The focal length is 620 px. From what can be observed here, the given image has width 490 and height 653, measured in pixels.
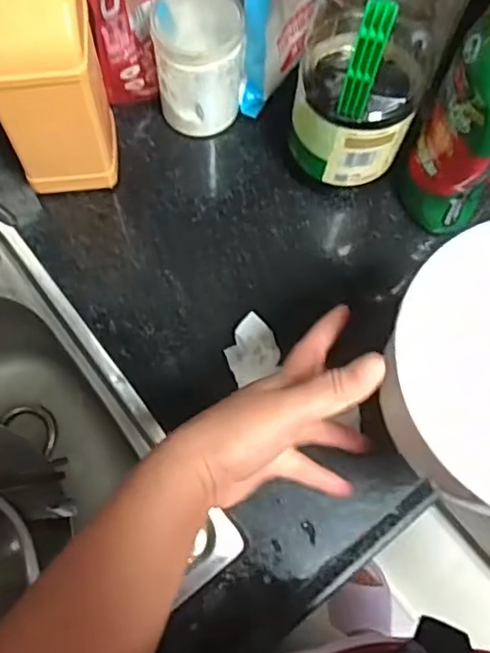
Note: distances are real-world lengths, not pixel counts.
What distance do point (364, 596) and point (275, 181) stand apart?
923mm

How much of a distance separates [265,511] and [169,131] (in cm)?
39.2

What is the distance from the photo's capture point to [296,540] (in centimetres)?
51.7

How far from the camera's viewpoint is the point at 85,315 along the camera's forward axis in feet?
1.871

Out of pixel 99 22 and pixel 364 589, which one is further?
pixel 364 589

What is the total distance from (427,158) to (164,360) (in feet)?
0.968

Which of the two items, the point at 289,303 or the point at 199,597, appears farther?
the point at 289,303

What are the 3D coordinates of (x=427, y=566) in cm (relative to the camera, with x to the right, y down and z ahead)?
(34.0, 44.8, 122.0)

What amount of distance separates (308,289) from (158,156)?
8.26 inches

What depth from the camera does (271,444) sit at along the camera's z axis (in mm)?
330

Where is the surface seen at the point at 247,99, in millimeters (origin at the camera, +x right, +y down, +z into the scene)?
(2, -242, 653)

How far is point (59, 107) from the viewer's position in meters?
0.494

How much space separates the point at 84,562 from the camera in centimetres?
30.8

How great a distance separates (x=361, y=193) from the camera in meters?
0.627

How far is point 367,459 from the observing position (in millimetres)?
540

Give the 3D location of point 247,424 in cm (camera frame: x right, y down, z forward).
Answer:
(0.1, 5.1, 33.0)

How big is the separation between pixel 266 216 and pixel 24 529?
39.8 centimetres

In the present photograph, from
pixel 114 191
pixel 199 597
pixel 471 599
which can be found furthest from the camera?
pixel 471 599

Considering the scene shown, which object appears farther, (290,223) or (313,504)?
(290,223)

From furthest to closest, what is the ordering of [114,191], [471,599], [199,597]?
[471,599], [114,191], [199,597]

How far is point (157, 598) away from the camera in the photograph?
0.318 meters

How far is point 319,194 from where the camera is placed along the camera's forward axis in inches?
24.57

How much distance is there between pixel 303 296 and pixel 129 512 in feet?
1.057
